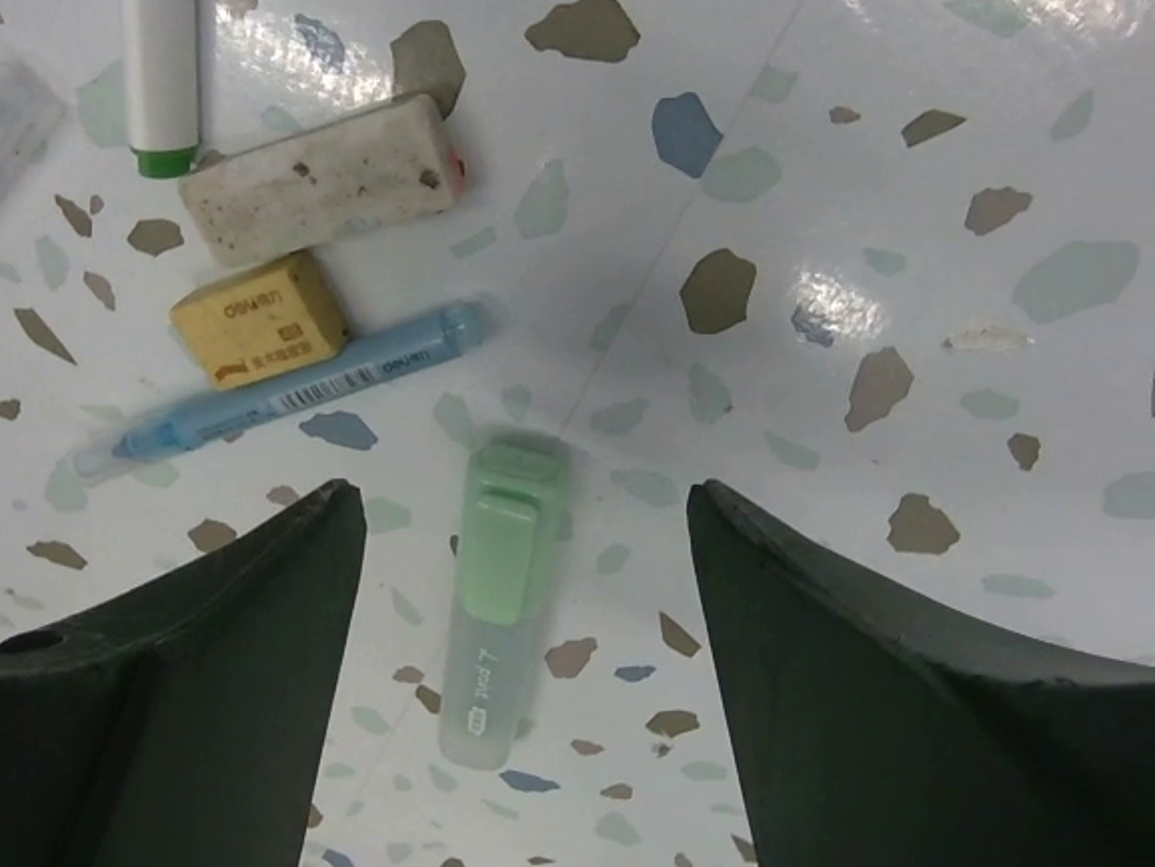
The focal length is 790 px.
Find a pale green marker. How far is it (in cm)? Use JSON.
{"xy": [517, 481], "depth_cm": 18.3}
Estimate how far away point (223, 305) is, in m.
0.167
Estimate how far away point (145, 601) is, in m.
0.087
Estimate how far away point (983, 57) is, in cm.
13.1
